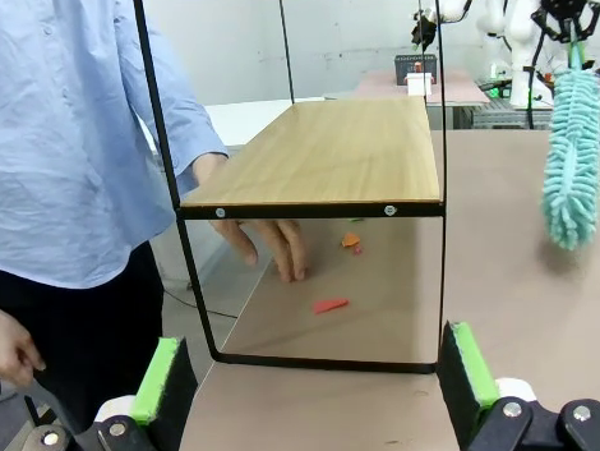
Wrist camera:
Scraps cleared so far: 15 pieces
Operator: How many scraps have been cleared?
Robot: 15 pieces
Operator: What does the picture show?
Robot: A person in a blue shirt reaches under a wooden shelf with a black frame, where small colourful scraps lie, while two gripper fingers show at the bottom edge and more robot arms are in the background.
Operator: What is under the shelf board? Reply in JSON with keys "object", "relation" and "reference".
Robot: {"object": "small colourful scraps", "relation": "under", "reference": "shelf board"}
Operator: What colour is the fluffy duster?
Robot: Light teal
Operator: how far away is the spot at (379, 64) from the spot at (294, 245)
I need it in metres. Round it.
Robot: ~3.0m
